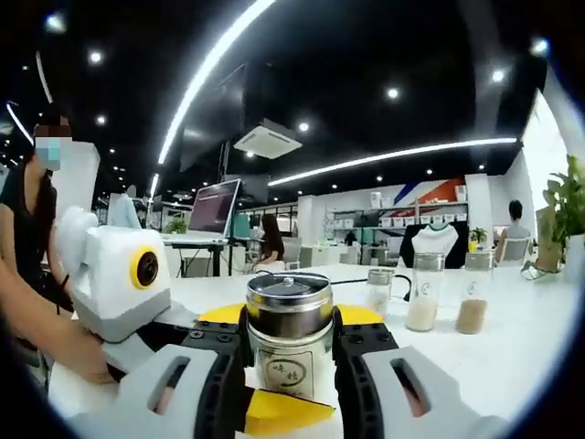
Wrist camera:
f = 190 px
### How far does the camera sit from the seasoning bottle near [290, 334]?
The depth is 79 mm.

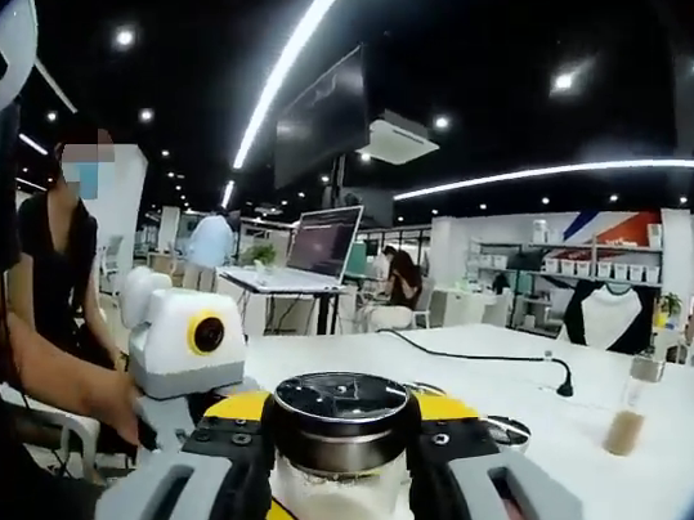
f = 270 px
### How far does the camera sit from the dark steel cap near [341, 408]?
The depth is 84 mm.

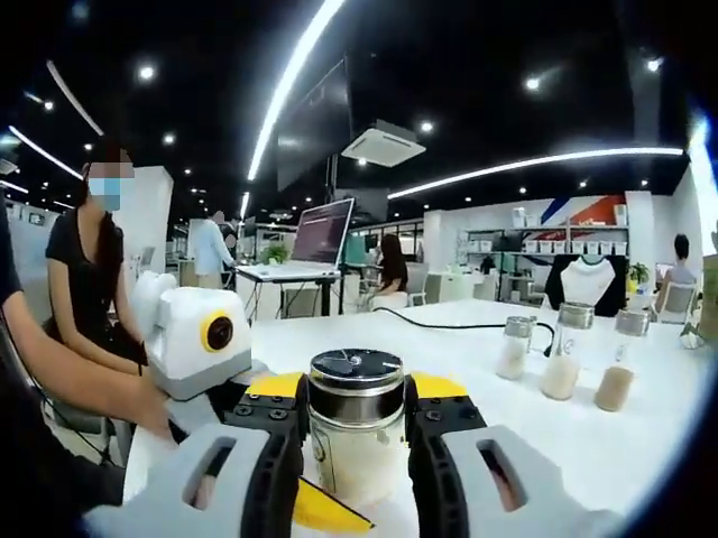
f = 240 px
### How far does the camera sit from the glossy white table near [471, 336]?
The depth is 489 mm.

